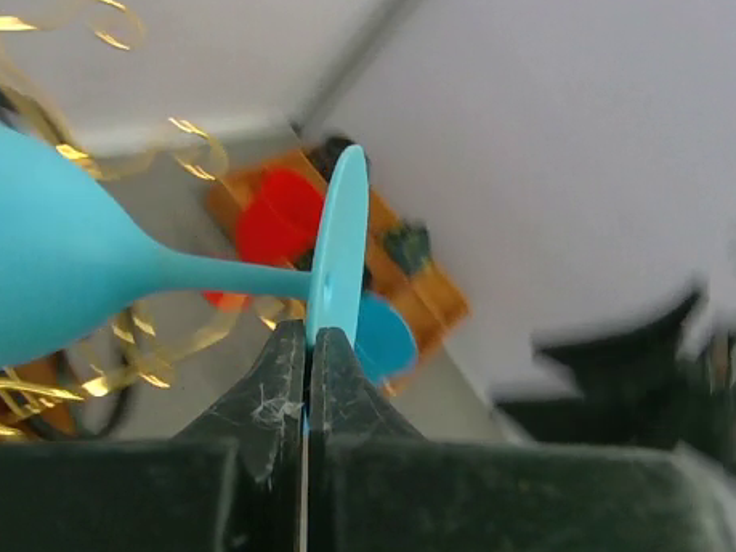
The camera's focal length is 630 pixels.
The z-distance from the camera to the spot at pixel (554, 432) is 37.9 cm.
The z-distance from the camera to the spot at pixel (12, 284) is 12.0 cm.
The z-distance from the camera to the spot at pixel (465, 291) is 98.4 cm.
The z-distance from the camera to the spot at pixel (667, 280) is 81.8 cm.
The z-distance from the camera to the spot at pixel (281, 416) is 8.9 cm.
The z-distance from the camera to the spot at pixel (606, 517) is 3.4 cm.
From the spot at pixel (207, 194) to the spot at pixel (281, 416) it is 74.7 cm.
